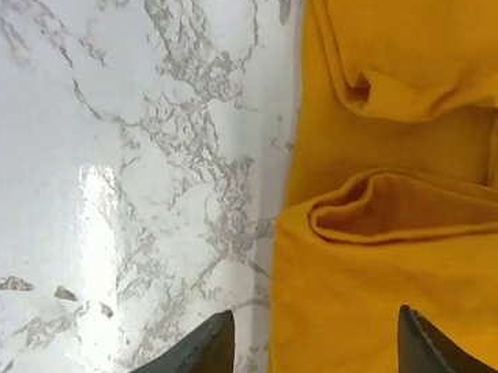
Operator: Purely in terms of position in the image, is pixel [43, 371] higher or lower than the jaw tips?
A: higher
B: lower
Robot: B
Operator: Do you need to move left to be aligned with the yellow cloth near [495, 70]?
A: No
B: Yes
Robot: A
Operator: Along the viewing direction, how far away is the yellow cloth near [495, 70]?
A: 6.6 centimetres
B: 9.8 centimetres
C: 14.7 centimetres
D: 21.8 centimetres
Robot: D
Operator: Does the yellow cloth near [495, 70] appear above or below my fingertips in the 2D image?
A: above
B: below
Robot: A
